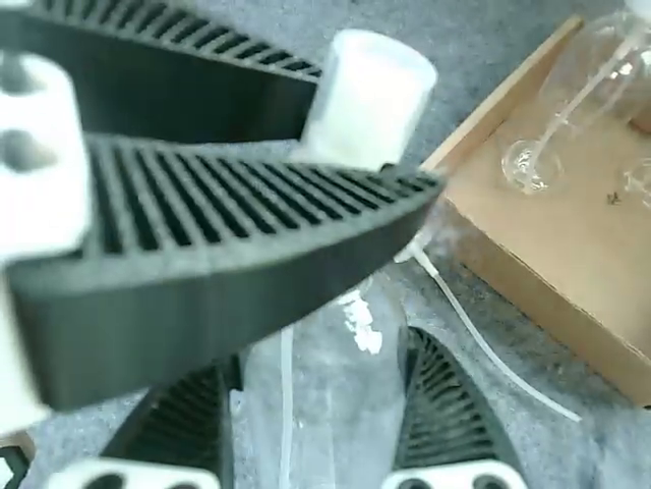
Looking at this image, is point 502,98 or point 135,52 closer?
point 135,52

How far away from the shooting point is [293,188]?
0.247 feet

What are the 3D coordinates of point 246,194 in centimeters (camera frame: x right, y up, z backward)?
(-1.3, 0.8, -6.8)

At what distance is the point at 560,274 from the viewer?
0.790 ft

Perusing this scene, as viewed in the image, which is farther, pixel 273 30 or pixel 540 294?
pixel 273 30

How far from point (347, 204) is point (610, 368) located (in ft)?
0.626

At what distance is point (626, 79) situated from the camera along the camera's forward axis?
0.609 feet

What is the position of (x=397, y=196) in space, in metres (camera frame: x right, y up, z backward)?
(0.012, 0.009, -0.087)

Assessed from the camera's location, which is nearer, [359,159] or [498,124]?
[359,159]

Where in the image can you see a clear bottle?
[332,378]

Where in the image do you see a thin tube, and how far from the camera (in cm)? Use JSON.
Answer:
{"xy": [488, 351], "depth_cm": 21.8}

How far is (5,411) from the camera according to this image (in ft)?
0.154

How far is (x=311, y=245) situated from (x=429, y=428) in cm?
4.7

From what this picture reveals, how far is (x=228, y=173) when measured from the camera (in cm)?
7.0

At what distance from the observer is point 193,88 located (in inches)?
3.53

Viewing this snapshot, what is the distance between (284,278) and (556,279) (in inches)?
8.47

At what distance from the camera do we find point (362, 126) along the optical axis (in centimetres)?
9.2

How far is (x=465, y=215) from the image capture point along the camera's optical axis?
0.208 meters
